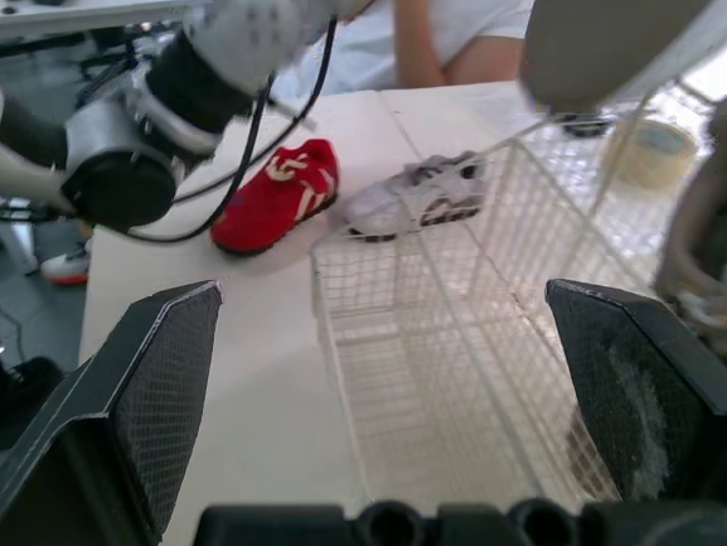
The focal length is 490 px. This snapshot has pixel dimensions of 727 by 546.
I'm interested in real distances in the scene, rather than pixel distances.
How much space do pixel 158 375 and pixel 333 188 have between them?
1.534 feet

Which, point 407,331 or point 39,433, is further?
point 407,331

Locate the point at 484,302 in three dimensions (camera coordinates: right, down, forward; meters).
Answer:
(0.109, 0.026, 0.449)

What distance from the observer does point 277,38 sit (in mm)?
268

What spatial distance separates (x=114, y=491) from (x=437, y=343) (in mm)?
381

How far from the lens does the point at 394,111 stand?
0.707m

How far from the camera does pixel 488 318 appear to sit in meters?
0.442

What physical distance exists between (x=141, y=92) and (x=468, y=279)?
0.322 metres

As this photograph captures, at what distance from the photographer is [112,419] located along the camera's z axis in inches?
2.30

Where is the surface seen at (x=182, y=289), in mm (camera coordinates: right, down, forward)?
(-33, 3, 88)

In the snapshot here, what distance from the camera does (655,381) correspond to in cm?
6.7

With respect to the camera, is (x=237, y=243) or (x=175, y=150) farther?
(x=237, y=243)

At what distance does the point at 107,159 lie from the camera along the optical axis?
27.9 cm

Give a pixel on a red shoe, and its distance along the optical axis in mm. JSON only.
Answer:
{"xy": [271, 188], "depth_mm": 487}

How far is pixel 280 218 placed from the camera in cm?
48.1

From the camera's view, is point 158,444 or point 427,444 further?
point 427,444

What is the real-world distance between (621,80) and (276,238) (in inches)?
13.45

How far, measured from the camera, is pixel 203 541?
1.80 inches
